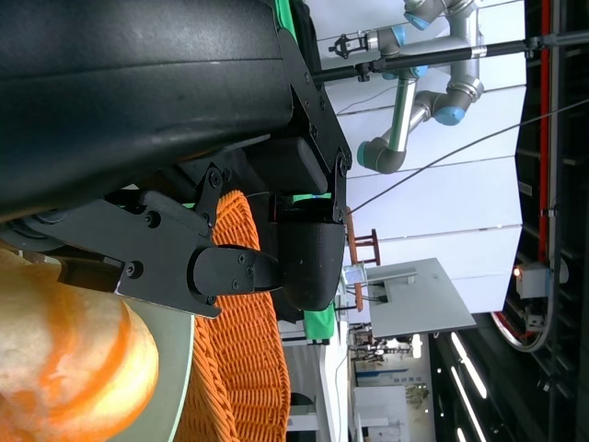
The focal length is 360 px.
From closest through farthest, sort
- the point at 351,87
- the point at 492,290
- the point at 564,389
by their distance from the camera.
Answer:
the point at 351,87, the point at 492,290, the point at 564,389

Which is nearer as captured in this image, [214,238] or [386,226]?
[214,238]

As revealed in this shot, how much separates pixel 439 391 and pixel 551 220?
3314 mm

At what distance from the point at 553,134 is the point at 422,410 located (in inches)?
179.81

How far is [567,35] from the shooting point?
0.730m

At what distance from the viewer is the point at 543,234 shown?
4258 millimetres

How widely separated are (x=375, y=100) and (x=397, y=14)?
17.36 inches

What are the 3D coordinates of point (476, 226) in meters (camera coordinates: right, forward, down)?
(1.068, 2.174, 0.025)

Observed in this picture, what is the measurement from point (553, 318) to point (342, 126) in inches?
167.03

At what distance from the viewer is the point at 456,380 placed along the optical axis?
5696 mm

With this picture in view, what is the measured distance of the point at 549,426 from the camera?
461.2 cm

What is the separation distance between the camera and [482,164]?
2.078 meters

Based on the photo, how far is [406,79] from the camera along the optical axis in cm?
133.1

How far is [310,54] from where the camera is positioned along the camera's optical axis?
1164 mm

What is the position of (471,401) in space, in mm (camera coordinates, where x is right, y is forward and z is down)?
(2756, 5720, 2879)

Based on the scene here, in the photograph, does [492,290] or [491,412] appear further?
[491,412]

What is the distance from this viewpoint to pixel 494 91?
73.28 inches

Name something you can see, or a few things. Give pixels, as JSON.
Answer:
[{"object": "striped cake", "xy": [64, 369]}]
